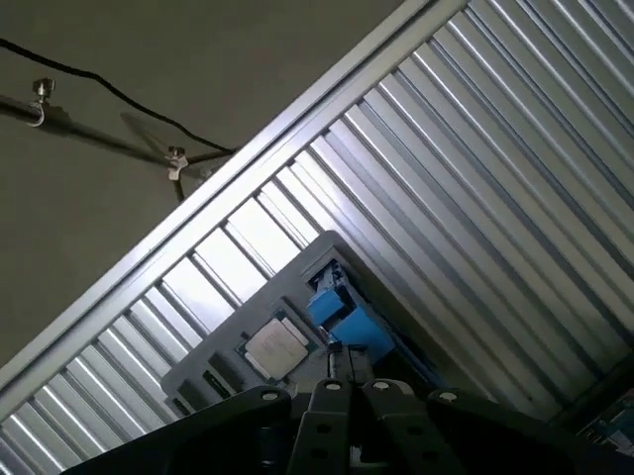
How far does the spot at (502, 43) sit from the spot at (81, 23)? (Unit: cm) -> 116 cm
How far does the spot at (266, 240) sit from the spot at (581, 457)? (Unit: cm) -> 29 cm
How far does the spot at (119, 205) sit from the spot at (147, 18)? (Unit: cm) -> 51 cm
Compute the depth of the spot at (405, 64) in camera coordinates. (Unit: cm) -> 34 cm
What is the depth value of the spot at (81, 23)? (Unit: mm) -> 1053 mm
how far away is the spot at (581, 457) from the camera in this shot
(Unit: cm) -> 7 cm
